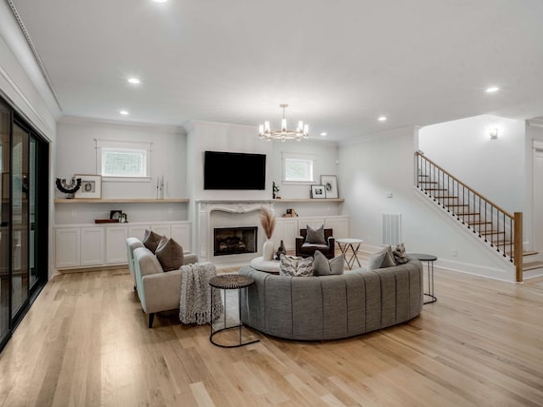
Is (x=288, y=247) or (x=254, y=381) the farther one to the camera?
(x=288, y=247)

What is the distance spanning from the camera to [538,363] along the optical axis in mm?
2800

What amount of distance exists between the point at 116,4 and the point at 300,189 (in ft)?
21.3

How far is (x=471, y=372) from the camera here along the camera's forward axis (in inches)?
104

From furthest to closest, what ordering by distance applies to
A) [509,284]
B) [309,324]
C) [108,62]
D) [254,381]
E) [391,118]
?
[391,118]
[509,284]
[108,62]
[309,324]
[254,381]

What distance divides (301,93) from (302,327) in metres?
3.21

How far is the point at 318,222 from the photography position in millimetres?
8376

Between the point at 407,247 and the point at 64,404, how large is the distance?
6.71 m

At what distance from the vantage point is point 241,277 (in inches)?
132

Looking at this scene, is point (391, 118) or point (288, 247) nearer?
point (391, 118)

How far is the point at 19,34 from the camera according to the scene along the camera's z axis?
297cm

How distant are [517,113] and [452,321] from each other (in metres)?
4.43

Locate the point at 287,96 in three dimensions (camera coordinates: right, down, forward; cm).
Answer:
(24, -158, 487)

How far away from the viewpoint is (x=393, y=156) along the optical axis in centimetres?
759

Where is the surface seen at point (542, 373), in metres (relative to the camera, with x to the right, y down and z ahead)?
(2.12, 1.33, 2.65)

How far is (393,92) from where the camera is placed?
4.78 meters

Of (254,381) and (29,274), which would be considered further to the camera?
(29,274)

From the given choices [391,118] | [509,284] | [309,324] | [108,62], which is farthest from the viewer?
[391,118]

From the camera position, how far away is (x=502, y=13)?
109 inches

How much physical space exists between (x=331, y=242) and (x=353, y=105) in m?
2.71

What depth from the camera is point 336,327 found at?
3143 millimetres

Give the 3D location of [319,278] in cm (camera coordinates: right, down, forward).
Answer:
(45, 72, 317)

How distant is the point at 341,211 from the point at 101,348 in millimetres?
7177
